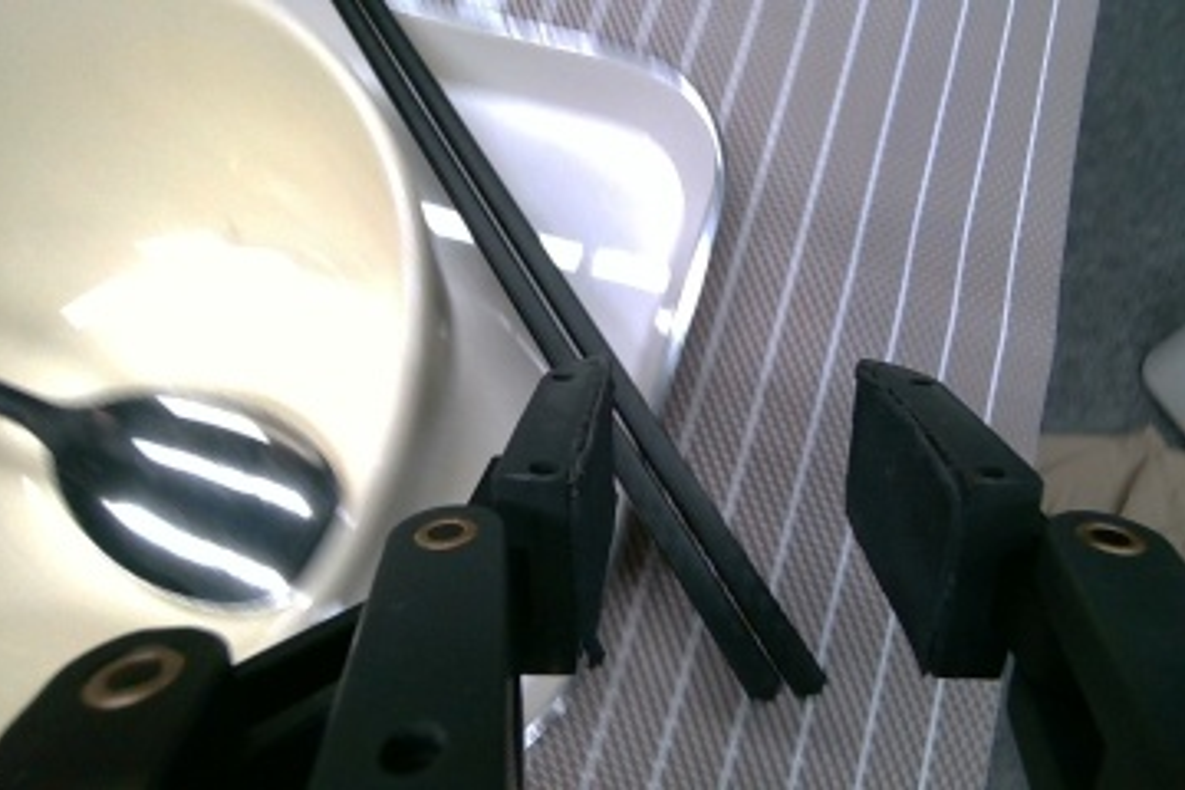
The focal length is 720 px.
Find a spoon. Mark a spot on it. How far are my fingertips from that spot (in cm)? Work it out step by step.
Where the fingertips would meet: at (729, 436), depth ≈ 11.2 cm
Spoon: at (205, 478), depth ≈ 12.4 cm
Ahead = object depth - fingertip depth = 12.4 - 11.2 = 1.2 cm
Right of the fingertips ≈ -9.0 cm
Down from the fingertips ≈ 0.8 cm
Distance = √(ahead² + right² + down²) = √(1.2² + (-9.0)² + 0.8²) = 9.1 cm
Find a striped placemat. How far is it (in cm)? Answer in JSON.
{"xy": [900, 199], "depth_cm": 17.0}
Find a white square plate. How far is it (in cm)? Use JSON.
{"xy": [636, 162], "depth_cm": 16.9}
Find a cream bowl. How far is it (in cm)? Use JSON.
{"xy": [192, 212], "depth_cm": 14.3}
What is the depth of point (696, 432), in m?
0.156
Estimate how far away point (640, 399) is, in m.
0.147
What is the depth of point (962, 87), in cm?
17.8
